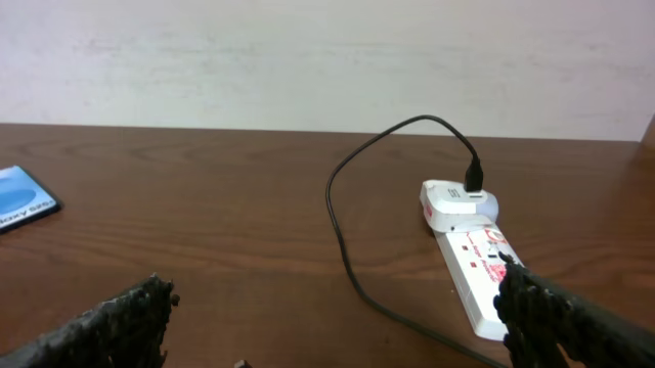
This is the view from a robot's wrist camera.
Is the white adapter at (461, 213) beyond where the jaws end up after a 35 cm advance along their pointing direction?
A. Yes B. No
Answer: B. No
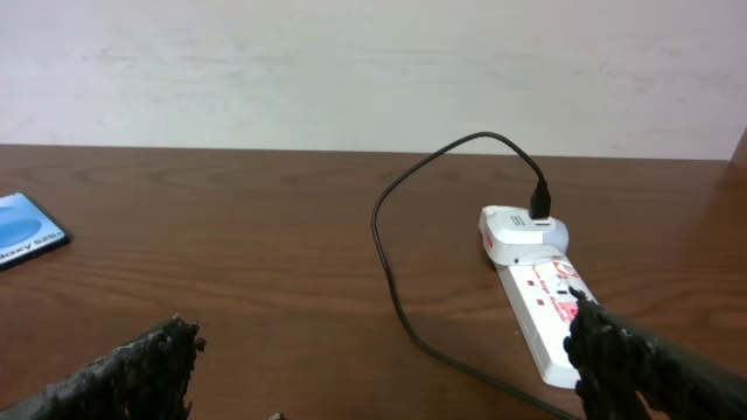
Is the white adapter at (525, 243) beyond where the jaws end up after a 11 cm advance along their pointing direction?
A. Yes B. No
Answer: A. Yes
